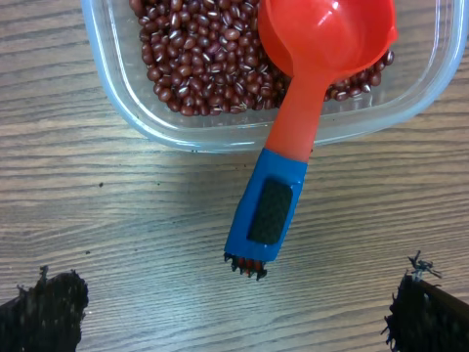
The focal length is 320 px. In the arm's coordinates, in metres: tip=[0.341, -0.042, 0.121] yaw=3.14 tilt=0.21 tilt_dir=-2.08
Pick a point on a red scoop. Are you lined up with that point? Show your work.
Red scoop: at (319, 40)
Where the gripper would land: (234, 237)
Gap right in the image ≈ 0.040 m
Gap up in the image ≈ 0.080 m
Image right, in the arm's axes = (cos(yaw), sin(yaw)) = (cos(3.14), sin(3.14)) = (-1.000, 0.002)
Image up, in the arm's axes = (-sin(yaw), cos(yaw)) = (-0.002, -1.000)
Move = gap right · image right + gap up · image up = 0.040 · (-1.000, 0.002) + 0.080 · (-0.002, -1.000) = (-0.040, -0.080) m
New position = tip + move = (0.341, -0.042) + (-0.040, -0.080) = (0.301, -0.122) m
Length of the move = √((-0.040)² + (-0.080)²) = 0.089 m
Lined up (within 0.02 m)? 0.089 ≥ 0.02, so no
